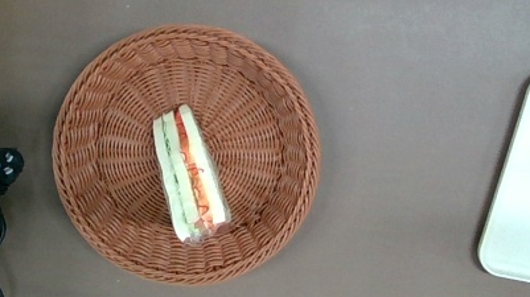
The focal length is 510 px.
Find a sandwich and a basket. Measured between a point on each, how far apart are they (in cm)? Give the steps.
Sandwich: at (188, 178), depth ≈ 51.8 cm
Basket: at (109, 215), depth ≈ 59.0 cm
Gap in the image plane ≈ 11.1 cm
Depth gap = 59.0 − 51.8 = 7.2 cm
Straight-line distance = √(gap in the image plane² + depth gap²) = √(11.1² + 7.2²) = 13.2 cm
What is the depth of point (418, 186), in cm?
62.4
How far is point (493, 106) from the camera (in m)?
0.610
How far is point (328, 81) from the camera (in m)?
0.601
